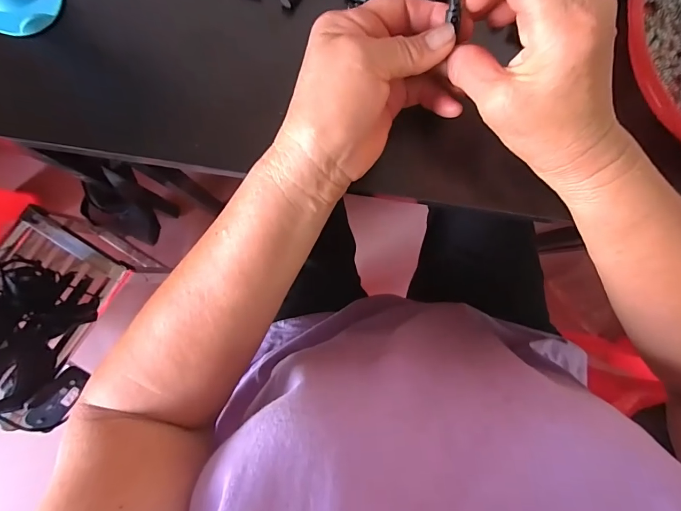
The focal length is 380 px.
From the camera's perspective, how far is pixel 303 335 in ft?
1.332

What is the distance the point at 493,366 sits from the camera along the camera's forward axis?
0.920ft

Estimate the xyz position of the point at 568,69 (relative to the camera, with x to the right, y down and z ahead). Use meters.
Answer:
(0.106, -0.087, 0.167)

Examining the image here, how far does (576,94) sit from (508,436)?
18.3 centimetres

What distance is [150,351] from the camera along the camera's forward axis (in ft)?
0.832

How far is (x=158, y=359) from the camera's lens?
25.3 cm

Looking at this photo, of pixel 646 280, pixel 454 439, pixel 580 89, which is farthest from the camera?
pixel 646 280

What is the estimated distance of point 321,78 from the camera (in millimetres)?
205

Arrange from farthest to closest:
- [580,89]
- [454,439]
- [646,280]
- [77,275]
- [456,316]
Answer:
[77,275] → [456,316] → [646,280] → [454,439] → [580,89]

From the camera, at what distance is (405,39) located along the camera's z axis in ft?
0.690

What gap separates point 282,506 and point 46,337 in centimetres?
67.9

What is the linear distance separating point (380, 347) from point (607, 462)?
0.163 meters

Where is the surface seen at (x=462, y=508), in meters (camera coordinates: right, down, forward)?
(0.058, 0.117, 0.181)

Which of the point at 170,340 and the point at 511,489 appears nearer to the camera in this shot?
the point at 511,489

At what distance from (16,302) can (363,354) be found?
666 millimetres

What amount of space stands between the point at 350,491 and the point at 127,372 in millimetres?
165

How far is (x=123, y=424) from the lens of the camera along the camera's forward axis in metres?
0.252

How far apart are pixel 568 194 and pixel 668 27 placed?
0.655ft

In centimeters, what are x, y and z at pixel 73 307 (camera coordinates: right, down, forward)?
(-45.9, 8.7, 69.8)

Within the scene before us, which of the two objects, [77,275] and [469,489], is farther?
[77,275]

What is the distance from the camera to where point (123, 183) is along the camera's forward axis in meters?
0.658

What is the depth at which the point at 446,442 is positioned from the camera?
0.208 meters

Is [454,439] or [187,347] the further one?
[187,347]
